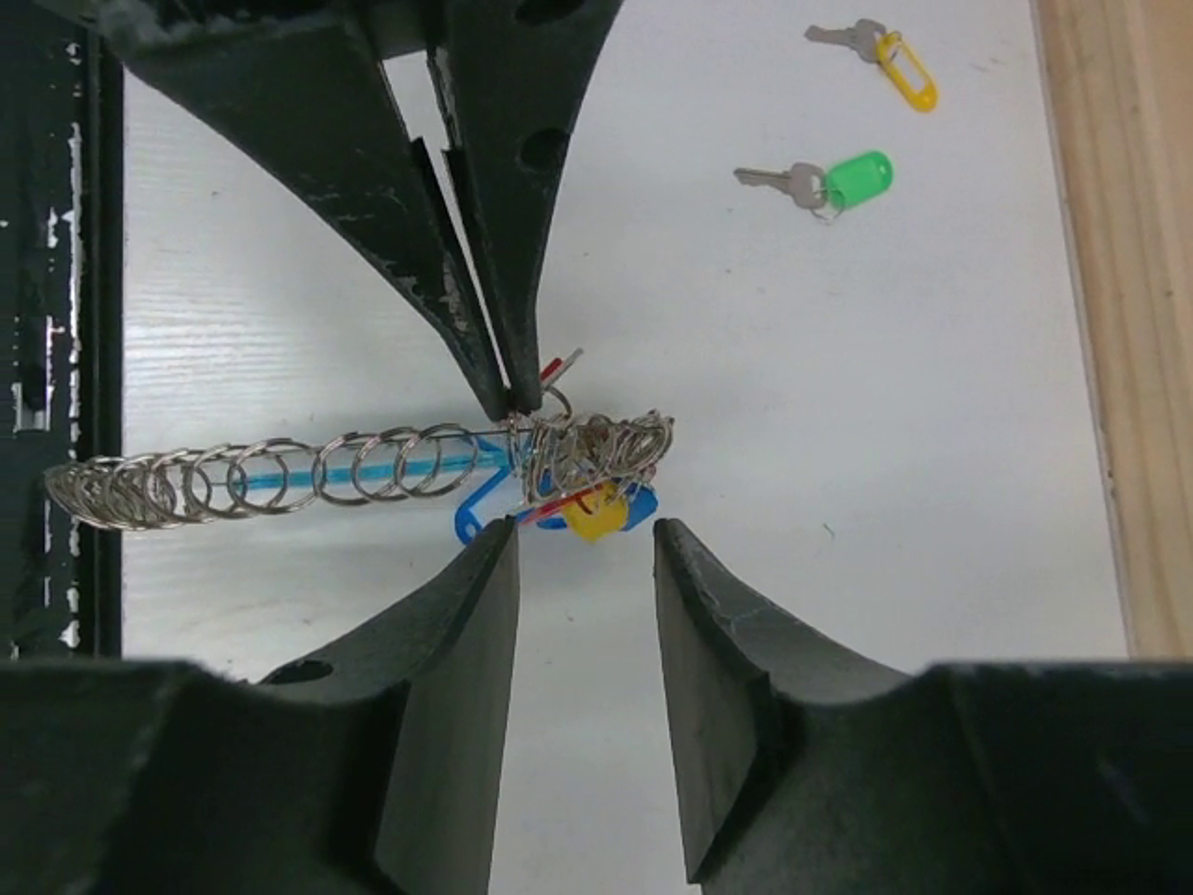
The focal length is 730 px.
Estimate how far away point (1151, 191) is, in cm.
38.1
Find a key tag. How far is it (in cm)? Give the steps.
Location: (891, 47)
Edges: (880, 37), (934, 107)
Size in pixels = sqrt((934 - 880)^2 + (107 - 37)^2) = 88 px
True size ≈ 4.9 cm
Depth = focal length * true size / size in pixels = 730 * 4.9 / 88 = 40.6 cm
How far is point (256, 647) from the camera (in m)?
0.28
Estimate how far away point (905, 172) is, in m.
0.40
